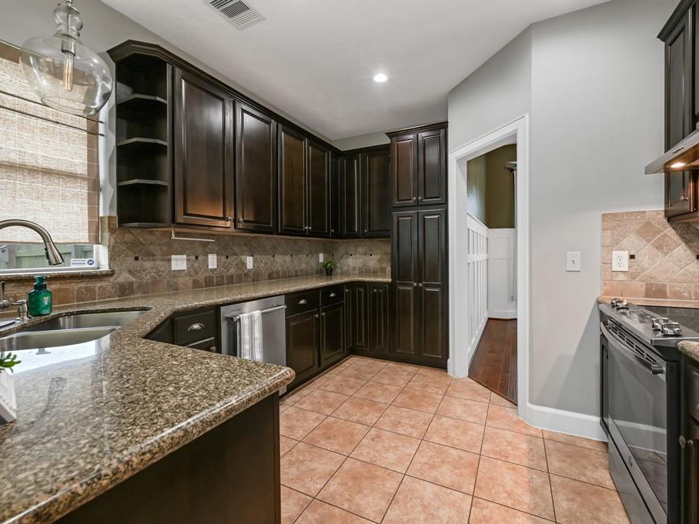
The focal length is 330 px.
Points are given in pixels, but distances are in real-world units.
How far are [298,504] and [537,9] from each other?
3.28 meters

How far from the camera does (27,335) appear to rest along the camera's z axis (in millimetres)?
1491

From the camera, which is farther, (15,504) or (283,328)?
(283,328)

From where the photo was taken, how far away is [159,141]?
87.4 inches

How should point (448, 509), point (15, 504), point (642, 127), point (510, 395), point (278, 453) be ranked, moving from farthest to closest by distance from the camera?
point (510, 395) > point (642, 127) > point (448, 509) > point (278, 453) > point (15, 504)

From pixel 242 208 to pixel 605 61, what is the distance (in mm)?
2807

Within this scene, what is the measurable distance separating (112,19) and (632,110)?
3.44 metres

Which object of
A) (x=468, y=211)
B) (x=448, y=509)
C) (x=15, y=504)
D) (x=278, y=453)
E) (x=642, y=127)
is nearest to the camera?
(x=15, y=504)

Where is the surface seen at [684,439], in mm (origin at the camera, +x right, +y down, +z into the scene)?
(1183, 627, 1110)

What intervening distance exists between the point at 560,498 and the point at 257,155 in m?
3.16

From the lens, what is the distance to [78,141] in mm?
2158

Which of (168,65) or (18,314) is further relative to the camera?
(168,65)

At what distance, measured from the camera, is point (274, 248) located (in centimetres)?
371

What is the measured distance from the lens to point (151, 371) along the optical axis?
0.87 meters

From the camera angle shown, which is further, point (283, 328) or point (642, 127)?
point (283, 328)

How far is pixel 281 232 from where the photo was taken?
128 inches

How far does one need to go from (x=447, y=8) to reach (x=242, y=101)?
172cm

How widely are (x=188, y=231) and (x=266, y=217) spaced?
28.6 inches

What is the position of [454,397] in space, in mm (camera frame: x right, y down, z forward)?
(902, 1157, 2767)

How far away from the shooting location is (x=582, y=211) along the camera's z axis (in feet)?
6.99

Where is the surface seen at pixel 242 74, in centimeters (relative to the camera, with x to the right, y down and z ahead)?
(-97, -170, 301)

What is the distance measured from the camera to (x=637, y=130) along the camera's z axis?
1.98m

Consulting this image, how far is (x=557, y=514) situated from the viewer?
153 cm
